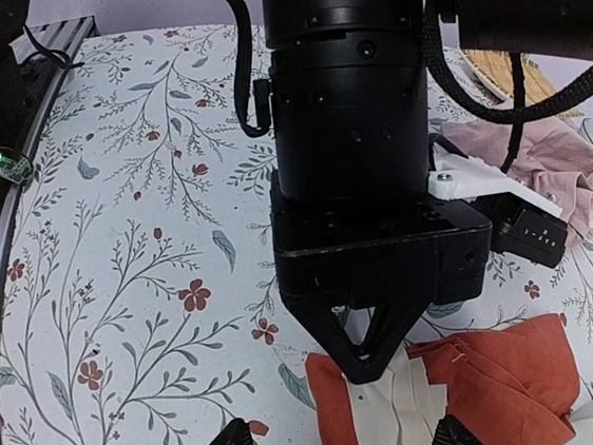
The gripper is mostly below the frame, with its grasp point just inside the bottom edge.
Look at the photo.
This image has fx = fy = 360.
**Question:** How far are the fingers' ends from the fabric at pixel (x=512, y=379)? Measure in inches.
**Answer:** Approximately 6 in.

**Question:** If the hand keeps moving straight where it points, how far until the fingertips are level with the pink cloth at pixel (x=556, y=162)? Measure in inches.
**Answer:** Roughly 10 in ahead of the tips.

**Question:** How much should the hand move in the plane perpendicular to the gripper's axis to point right at the pink cloth? Measure in inches.
**Answer:** Move 9 in right and 1 in up.

